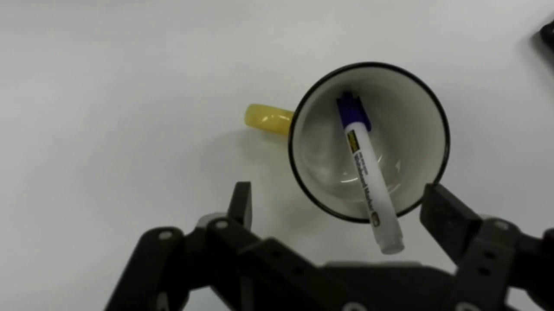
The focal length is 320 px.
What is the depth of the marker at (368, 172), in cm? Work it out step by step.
Physical size ~ 1.4 cm
Edge pixels: (359, 176), (380, 169)
Apparent size = sqrt((380 - 359)**2 + (176 - 169)**2) = 22 px
Depth = focal length * physical size / apparent size = 320 * 1.4 / 22 = 20.4 cm
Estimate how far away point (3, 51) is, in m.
0.26
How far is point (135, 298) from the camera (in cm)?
8.2
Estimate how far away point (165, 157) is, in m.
0.27
